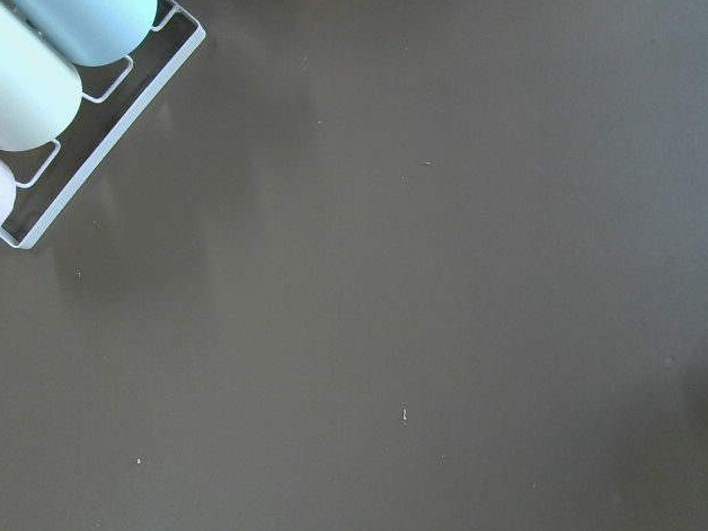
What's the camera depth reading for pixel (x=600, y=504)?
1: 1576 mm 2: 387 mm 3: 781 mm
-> 2
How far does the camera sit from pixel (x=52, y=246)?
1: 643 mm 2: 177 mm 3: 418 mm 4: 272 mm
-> 3
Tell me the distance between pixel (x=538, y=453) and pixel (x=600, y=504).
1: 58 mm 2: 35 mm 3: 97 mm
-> 1
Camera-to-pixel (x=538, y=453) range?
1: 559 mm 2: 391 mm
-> 2
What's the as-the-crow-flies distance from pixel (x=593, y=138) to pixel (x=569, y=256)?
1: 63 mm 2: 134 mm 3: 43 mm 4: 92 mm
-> 4
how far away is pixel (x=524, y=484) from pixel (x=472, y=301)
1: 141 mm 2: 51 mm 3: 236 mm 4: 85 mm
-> 1
